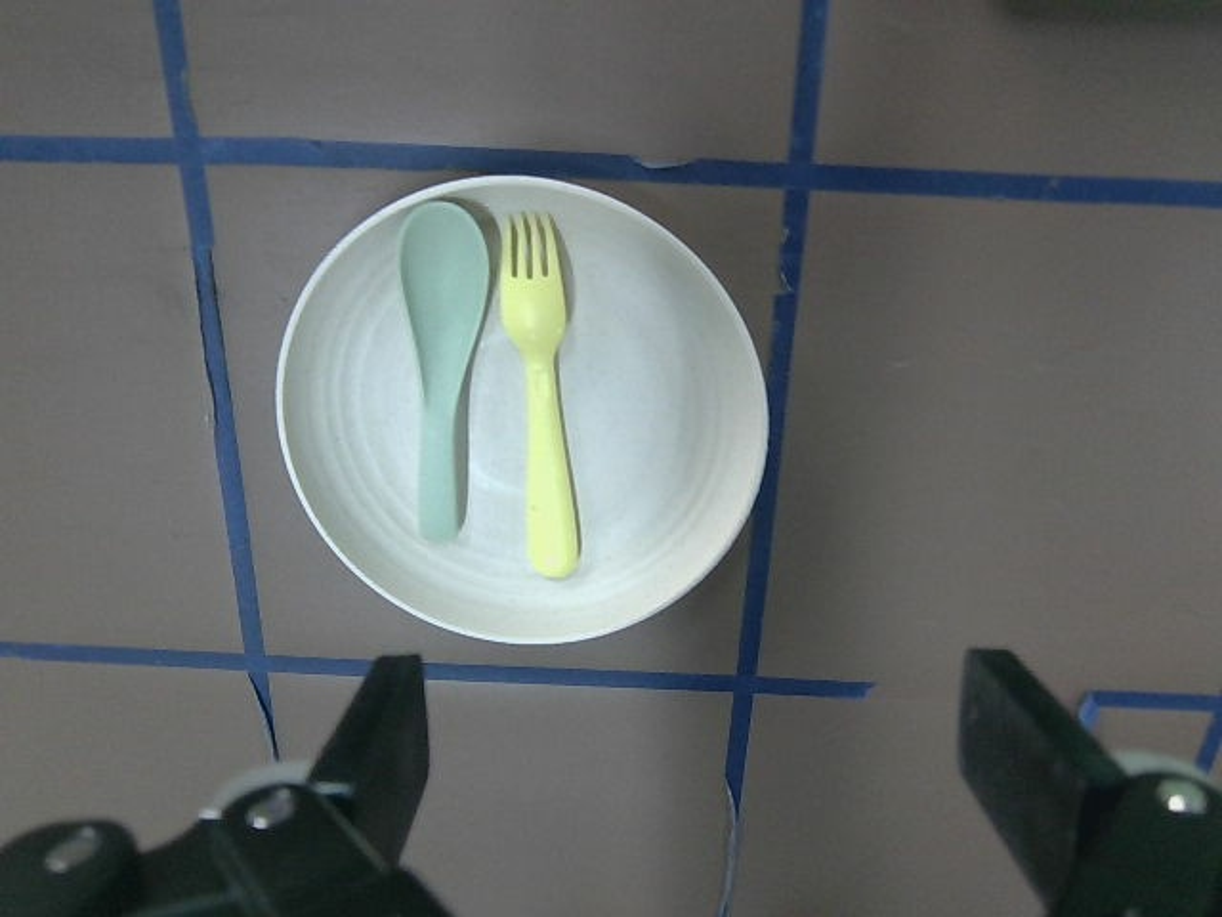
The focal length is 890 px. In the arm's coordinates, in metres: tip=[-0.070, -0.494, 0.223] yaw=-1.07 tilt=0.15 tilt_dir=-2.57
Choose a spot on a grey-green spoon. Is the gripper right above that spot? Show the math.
Grey-green spoon: pixel (443, 249)
Going straight down, the gripper lands at: (659, 356)
Gap right in the picture: about -0.082 m
Gap up in the picture: about 0.047 m
Picture right, in the arm's axes = (cos(yaw), sin(yaw)) = (cos(-1.07), sin(-1.07)) = (0.480, -0.877)
Picture up, in the arm's axes = (-sin(yaw), cos(yaw)) = (0.877, 0.480)
Move = gap right * picture right + gap up * picture up = -0.082 * (0.480, -0.877) + 0.047 * (0.877, 0.480) = (0.002, 0.094) m
New position = tip + move = (-0.070, -0.494) + (0.002, 0.094) = (-0.068, -0.400) m
Distance to move = sqrt(0.002^2 + 0.094^2) = 0.094 m
Lined up (within 0.02 m)? 0.094 >= 0.02, so no
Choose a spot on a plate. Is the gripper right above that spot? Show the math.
Plate: pixel (659, 363)
Going straight down, the gripper lands at: (659, 356)
Gap right in the picture: about 0.000 m
Gap up in the picture: about -0.004 m
Picture right, in the arm's axes = (cos(yaw), sin(yaw)) = (cos(-1.07), sin(-1.07)) = (0.480, -0.877)
Picture up, in the arm's axes = (-sin(yaw), cos(yaw)) = (0.877, 0.480)
Move = gap right * picture right + gap up * picture up = 0.000 * (0.480, -0.877) + (-0.004) * (0.877, 0.480) = (-0.004, -0.002) m
New position = tip + move = (-0.070, -0.494) + (-0.004, -0.002) = (-0.074, -0.496) m
Distance to move = sqrt((-0.004)^2 + (-0.002)^2) = 0.004 m
Lined up (within 0.02 m)? 0.004 < 0.02, so yes
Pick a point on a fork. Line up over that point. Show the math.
Fork: pixel (531, 304)
Going straight down, the gripper lands at: (659, 356)
Gap right in the picture: about -0.050 m
Gap up in the picture: about 0.025 m
Picture right, in the arm's axes = (cos(yaw), sin(yaw)) = (cos(-1.07), sin(-1.07)) = (0.480, -0.877)
Picture up, in the arm's axes = (-sin(yaw), cos(yaw)) = (0.877, 0.480)
Move = gap right * picture right + gap up * picture up = -0.050 * (0.480, -0.877) + 0.025 * (0.877, 0.480) = (-0.002, 0.056) m
New position = tip + move = (-0.070, -0.494) + (-0.002, 0.056) = (-0.072, -0.438) m
Distance to move = sqrt((-0.002)^2 + 0.056^2) = 0.056 m
Lined up before moving (within 0.02 m)? 0.056 >= 0.02, so no
